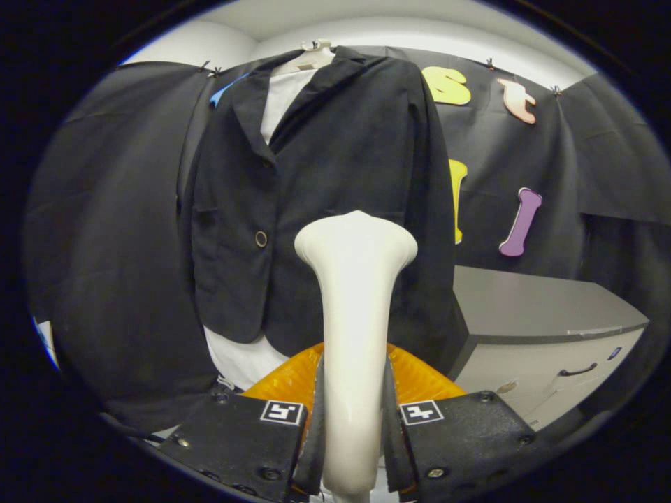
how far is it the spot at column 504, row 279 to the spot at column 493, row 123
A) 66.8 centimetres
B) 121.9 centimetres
A)

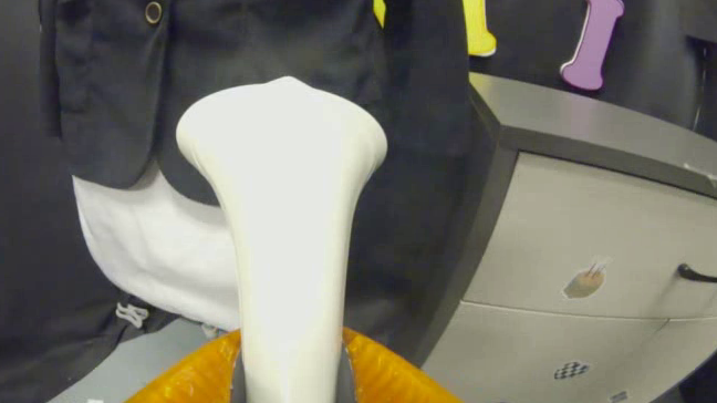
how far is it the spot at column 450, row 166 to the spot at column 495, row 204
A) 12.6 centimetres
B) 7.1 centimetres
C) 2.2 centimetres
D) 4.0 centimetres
B)

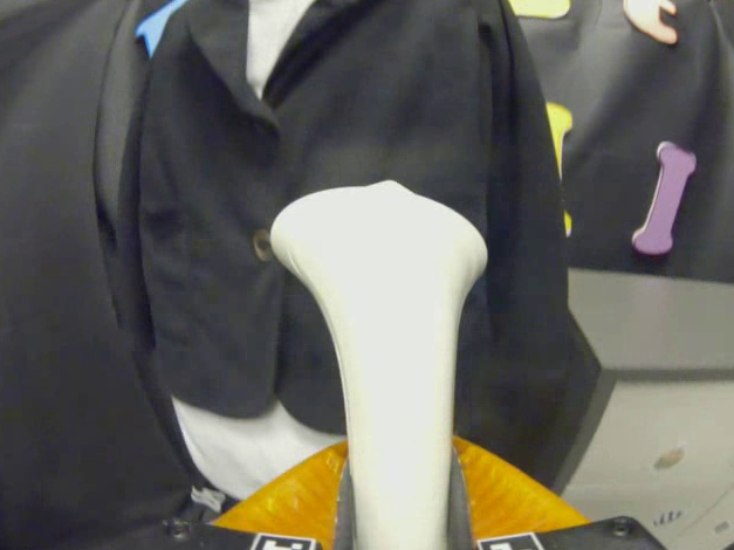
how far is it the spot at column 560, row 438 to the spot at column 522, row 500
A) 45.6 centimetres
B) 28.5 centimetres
B)

